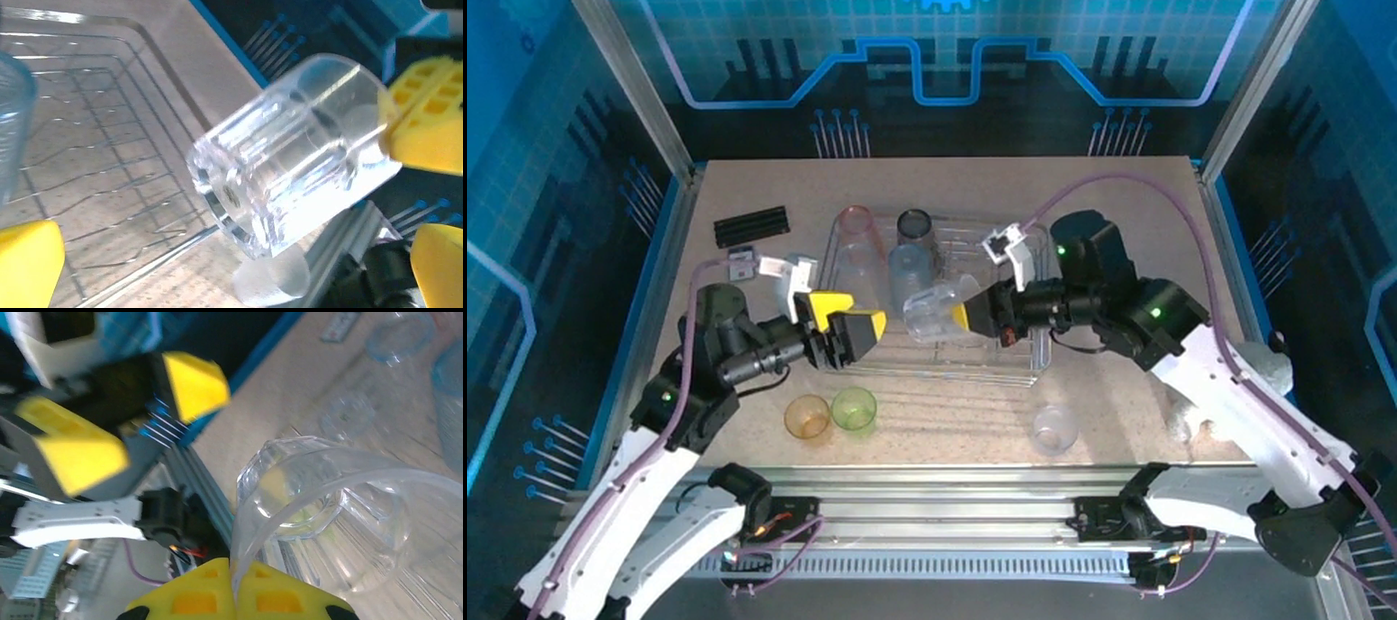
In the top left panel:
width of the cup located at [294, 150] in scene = 7 centimetres
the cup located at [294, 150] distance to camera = 16 centimetres
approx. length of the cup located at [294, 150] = 10 centimetres
